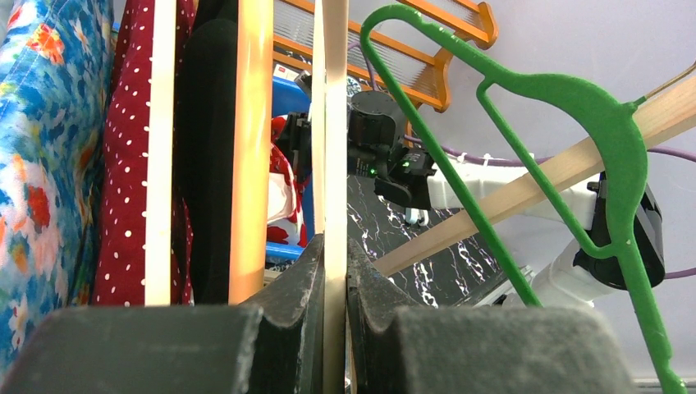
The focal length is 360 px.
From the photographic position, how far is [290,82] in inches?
23.49

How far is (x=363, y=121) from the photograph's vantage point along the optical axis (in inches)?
17.15

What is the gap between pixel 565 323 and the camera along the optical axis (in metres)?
0.032

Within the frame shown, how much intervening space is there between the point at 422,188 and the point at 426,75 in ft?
1.363

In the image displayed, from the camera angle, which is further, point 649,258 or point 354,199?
point 354,199

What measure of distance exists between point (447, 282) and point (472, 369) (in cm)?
73.7

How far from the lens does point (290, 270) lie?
10.3cm

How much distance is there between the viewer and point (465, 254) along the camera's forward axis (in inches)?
30.77

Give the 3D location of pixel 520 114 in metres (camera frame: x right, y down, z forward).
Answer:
(0.385, -0.185, 0.757)

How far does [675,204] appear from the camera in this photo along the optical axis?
59.6 centimetres

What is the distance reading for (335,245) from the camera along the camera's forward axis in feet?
0.355

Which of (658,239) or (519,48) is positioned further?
(519,48)

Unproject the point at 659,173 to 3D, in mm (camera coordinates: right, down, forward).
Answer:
(546, -46, 601)

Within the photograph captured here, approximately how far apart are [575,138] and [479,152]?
0.207m

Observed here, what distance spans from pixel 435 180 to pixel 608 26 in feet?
1.549

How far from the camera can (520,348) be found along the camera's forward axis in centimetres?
3.1

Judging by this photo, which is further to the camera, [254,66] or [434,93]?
[434,93]

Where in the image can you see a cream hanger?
[332, 164]
